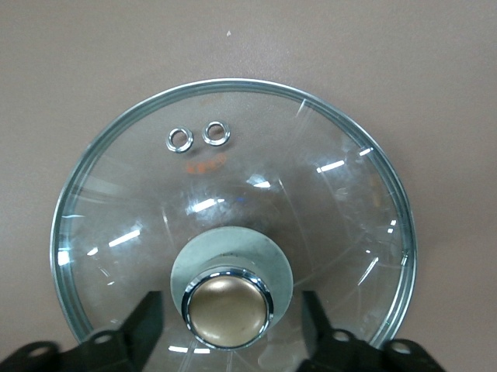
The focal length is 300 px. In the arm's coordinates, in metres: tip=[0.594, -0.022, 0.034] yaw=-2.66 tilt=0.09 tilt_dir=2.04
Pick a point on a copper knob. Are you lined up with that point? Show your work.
Copper knob: at (227, 310)
Where the gripper would land: (232, 302)
Gap right in the picture ≈ 0.001 m
Gap up in the picture ≈ 0.017 m (as if seen from straight overhead; perspective puts the point's pixel below the landing spot)
Picture right, in the arm's axes = (cos(yaw), sin(yaw)) = (cos(-2.66), sin(-2.66)) = (-0.886, -0.463)
Picture up, in the arm's axes = (-sin(yaw), cos(yaw)) = (0.463, -0.886)
Move = gap right × picture right + gap up × picture up = 0.001 × (-0.886, -0.463) + 0.017 × (0.463, -0.886) = (0.007, -0.016) m
Target = tip + move = (0.594, -0.022) + (0.007, -0.016) = (0.601, -0.038) m
Distance to move = √(0.007² + (-0.016)²) = 0.017 m
Lined up (within 0.02 m)? 0.017 < 0.02, so yes
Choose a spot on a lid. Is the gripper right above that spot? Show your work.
Lid: at (232, 170)
Where the gripper would land: (232, 302)
Gap right in the picture ≈ 0.000 m
Gap up in the picture ≈ 0.069 m
Picture right, in the arm's axes = (cos(yaw), sin(yaw)) = (cos(-2.66), sin(-2.66)) = (-0.886, -0.463)
Picture up, in the arm's axes = (-sin(yaw), cos(yaw)) = (0.463, -0.886)
Move = gap right × picture right + gap up × picture up = 0.000 × (-0.886, -0.463) + 0.069 × (0.463, -0.886) = (0.032, -0.061) m
Target = tip + move = (0.594, -0.022) + (0.032, -0.061) = (0.626, -0.083) m
Distance to move = √(0.032² + (-0.061)²) = 0.069 m
Lined up (within 0.02 m)? 0.069 ≥ 0.02, so no
